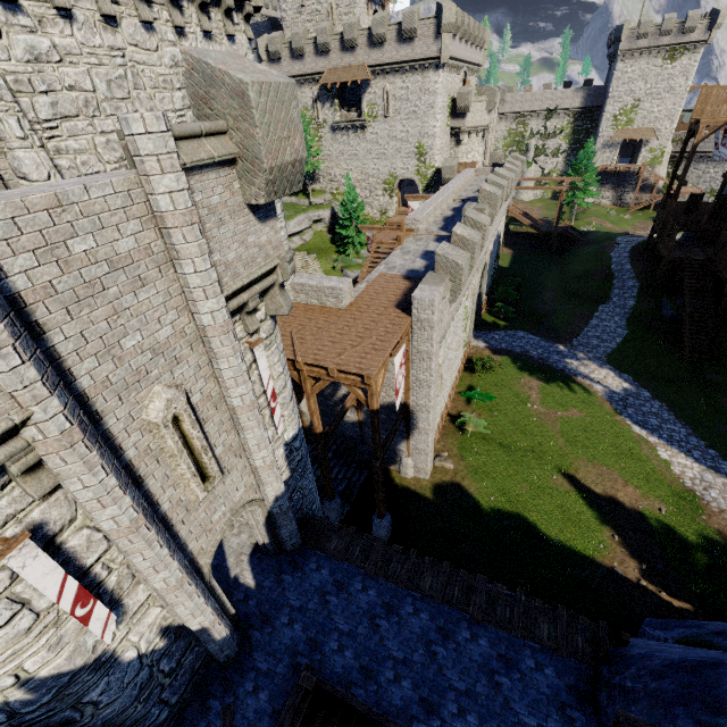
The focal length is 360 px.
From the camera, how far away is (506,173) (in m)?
26.6

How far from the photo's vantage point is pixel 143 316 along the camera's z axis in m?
5.79

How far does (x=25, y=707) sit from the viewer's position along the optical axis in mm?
5598

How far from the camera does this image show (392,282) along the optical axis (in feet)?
57.8

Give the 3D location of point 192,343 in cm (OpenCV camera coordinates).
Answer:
(-318, -37, 677)

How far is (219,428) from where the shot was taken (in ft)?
25.7

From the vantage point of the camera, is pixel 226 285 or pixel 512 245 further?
pixel 512 245

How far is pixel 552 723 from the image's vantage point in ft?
25.6

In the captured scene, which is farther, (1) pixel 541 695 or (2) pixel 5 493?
(1) pixel 541 695

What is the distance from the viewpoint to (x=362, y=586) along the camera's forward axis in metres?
10.3

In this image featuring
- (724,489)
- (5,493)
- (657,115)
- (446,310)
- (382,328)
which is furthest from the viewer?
(657,115)

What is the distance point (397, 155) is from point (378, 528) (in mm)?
38857

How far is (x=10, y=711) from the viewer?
553 cm

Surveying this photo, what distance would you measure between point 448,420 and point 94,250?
21414mm

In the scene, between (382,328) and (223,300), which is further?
(382,328)

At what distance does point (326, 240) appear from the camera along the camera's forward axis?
134ft

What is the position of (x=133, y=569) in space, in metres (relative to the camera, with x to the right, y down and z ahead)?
(-4.13, 3.70, 6.52)

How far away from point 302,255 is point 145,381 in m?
34.7

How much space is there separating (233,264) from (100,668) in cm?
744

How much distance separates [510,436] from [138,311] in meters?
21.3

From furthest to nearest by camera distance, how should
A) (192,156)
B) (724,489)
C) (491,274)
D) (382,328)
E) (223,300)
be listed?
(491,274)
(724,489)
(382,328)
(223,300)
(192,156)

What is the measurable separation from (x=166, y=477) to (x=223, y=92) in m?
6.67

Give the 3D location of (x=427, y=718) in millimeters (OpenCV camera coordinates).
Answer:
(1413, 7812, 8000)
